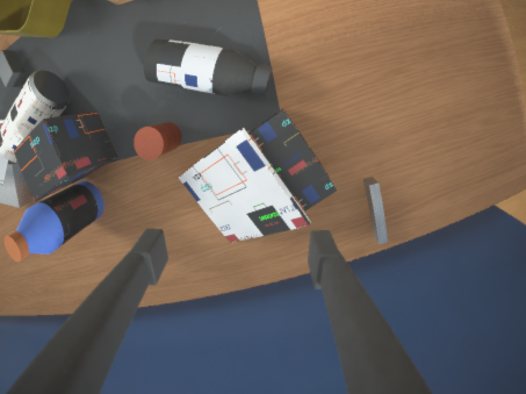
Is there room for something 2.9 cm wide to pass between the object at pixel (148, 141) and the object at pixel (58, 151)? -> Yes.
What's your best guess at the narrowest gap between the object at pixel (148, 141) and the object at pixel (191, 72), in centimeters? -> 4.1 cm.
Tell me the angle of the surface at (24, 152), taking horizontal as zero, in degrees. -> 0°.
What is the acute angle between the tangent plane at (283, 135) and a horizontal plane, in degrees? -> 0°.
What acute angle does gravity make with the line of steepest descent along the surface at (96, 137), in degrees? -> 0°.
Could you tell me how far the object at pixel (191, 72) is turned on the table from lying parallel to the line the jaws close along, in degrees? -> 14°.
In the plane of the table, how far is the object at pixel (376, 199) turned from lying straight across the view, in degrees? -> 72°.
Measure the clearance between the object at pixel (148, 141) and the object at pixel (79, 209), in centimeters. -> 11.5 cm.
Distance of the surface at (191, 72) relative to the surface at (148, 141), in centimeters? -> 7.7 cm.
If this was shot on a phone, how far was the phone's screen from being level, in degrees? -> 20°.
